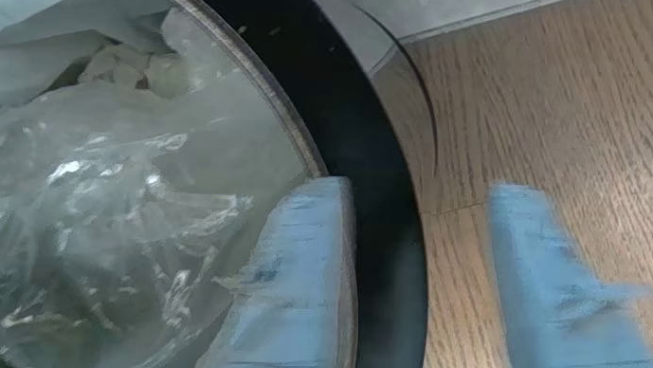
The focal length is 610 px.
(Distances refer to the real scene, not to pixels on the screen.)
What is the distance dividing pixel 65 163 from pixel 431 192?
12.30 inches

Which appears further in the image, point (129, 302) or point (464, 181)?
point (464, 181)

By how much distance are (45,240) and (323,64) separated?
10.1cm

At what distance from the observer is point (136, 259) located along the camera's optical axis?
18.0 cm

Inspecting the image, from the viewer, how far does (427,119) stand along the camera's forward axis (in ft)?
1.486

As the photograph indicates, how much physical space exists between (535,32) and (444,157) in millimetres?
109

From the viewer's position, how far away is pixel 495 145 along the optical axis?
44.8cm

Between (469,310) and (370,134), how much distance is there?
357 mm

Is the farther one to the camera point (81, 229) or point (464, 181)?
point (464, 181)

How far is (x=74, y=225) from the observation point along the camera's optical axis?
0.593 feet

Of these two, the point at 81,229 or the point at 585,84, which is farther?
the point at 585,84

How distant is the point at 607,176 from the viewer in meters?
0.440

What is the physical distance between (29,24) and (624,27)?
0.381 metres

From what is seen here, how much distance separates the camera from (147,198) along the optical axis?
0.590 feet

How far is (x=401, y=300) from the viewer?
14.6 cm

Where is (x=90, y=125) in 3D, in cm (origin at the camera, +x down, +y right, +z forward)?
(-1.7, -7.1, 19.2)

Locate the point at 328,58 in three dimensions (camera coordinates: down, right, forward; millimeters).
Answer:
(-27, 1, 138)

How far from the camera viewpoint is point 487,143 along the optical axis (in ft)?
1.471

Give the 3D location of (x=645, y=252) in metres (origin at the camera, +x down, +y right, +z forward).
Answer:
(0.052, 0.241, 0.443)

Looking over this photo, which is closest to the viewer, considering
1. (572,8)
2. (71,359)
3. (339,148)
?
(339,148)

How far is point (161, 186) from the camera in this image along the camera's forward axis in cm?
18.2

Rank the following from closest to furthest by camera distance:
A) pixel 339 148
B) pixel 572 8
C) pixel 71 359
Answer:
1. pixel 339 148
2. pixel 71 359
3. pixel 572 8

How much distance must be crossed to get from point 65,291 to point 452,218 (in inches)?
12.81
